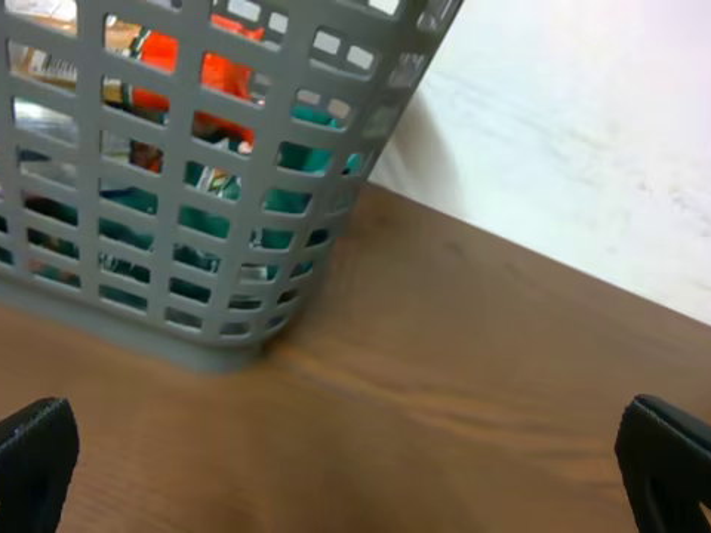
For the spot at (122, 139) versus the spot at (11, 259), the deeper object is the spot at (11, 259).
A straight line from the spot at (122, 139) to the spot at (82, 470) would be 16.0 cm long.
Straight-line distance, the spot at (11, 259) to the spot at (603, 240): 62.1 cm.
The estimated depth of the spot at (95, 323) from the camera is 28.5 cm.
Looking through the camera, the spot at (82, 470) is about 23.3 cm away.
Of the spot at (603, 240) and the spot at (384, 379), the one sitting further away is the spot at (603, 240).
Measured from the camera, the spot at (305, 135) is 18.8 cm away.
